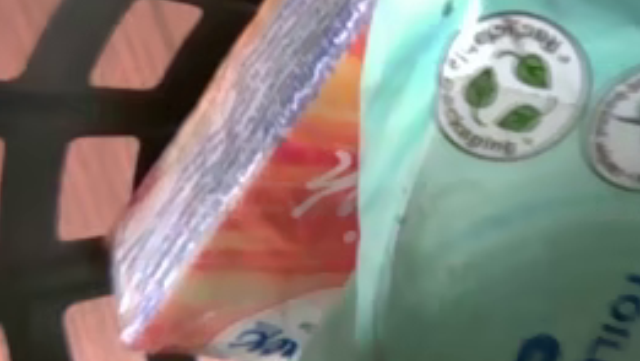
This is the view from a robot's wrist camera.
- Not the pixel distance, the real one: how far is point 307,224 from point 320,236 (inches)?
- 0.1 inches
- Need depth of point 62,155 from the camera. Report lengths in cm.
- 13.8 centimetres
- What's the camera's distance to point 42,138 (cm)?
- 13.6 centimetres
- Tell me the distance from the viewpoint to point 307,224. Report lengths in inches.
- 4.5 inches
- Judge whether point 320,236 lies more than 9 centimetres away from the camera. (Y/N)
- Y
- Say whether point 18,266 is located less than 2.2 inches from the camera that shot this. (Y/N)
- N
